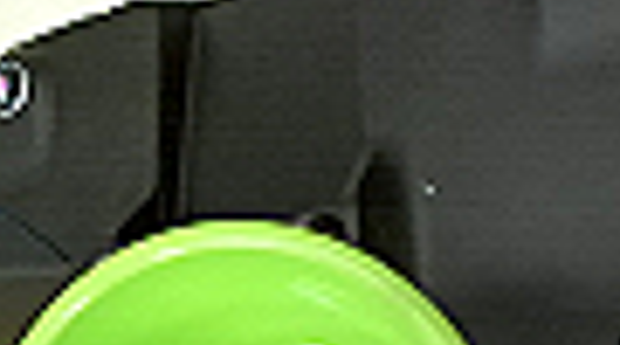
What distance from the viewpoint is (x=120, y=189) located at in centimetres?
57.3

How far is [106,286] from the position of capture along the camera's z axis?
15.8 centimetres

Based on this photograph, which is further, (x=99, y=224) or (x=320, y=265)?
(x=99, y=224)

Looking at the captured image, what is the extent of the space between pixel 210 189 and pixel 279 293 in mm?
409

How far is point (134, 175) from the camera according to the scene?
0.57 m

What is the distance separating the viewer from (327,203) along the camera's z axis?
490 millimetres

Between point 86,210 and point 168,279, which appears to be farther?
point 86,210

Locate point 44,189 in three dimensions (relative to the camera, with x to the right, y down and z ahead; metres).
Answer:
(-0.243, 0.018, 0.620)

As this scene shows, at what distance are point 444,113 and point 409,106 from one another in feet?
0.09

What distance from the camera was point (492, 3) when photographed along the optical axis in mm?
439

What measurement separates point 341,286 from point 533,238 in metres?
0.27

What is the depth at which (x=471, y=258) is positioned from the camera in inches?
15.79

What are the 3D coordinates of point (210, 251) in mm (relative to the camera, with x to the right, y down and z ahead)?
(-24, 19, 155)

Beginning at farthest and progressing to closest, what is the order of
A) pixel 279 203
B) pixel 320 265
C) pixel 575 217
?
pixel 279 203
pixel 575 217
pixel 320 265

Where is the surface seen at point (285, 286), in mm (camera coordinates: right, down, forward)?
(-6, 29, 161)

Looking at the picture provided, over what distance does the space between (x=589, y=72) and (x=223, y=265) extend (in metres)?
0.33

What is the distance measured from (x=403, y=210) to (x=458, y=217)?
40 mm

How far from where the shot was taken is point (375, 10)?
481 millimetres

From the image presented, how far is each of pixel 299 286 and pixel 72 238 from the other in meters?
0.47

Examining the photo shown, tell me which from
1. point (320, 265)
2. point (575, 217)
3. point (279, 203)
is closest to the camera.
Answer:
point (320, 265)

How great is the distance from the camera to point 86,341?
163 millimetres

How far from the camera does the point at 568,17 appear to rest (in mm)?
412

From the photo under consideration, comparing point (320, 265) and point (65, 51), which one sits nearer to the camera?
point (320, 265)
